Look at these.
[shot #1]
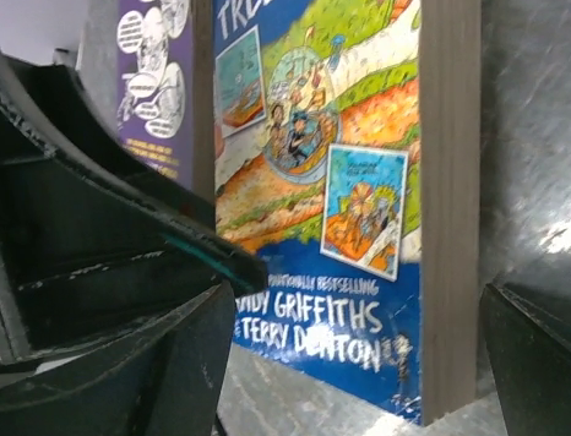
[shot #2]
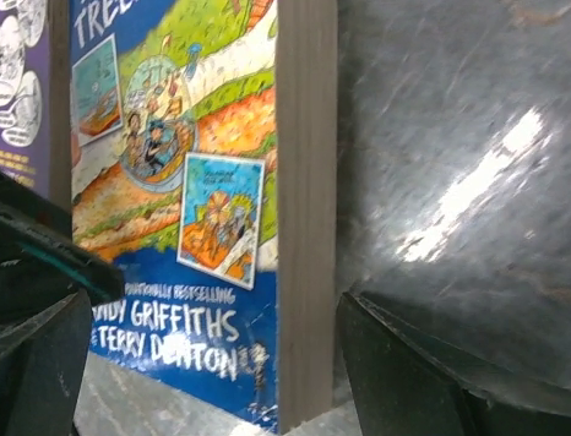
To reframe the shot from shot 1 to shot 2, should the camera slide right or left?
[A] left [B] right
[B]
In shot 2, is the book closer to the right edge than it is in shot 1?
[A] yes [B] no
[B]
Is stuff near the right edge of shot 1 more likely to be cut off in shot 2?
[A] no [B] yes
[A]
